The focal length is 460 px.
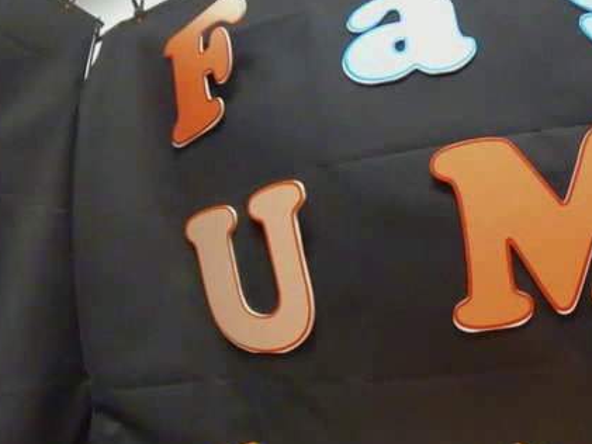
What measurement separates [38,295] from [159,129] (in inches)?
19.10

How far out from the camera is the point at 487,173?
642mm

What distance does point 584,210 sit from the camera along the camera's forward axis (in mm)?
585

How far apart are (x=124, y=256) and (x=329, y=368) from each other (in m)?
0.508

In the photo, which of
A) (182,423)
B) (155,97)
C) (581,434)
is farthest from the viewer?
(155,97)

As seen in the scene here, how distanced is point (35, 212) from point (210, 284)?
0.478m

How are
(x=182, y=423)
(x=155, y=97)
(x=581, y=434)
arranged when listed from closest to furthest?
(x=581, y=434)
(x=182, y=423)
(x=155, y=97)

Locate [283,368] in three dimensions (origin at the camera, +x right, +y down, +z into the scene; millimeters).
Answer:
(-28, 279, 723)

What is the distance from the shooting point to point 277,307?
0.753 m

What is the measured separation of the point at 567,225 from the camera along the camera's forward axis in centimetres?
59.1

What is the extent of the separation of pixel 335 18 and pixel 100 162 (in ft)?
2.140

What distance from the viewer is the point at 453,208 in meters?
0.662

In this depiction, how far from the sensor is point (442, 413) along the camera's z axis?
2.057ft

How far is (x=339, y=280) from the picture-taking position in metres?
0.711

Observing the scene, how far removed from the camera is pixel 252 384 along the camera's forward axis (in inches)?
29.19

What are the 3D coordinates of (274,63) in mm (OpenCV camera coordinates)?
(-56, -372, 884)

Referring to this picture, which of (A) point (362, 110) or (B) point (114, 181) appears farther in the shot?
(B) point (114, 181)

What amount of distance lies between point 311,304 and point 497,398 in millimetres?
350

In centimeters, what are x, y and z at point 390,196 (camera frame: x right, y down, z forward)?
(14.8, -4.8, 70.3)

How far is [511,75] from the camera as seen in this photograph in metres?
0.667

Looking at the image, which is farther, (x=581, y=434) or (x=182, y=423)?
(x=182, y=423)

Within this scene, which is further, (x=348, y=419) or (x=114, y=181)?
(x=114, y=181)

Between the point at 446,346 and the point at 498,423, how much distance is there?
177 mm
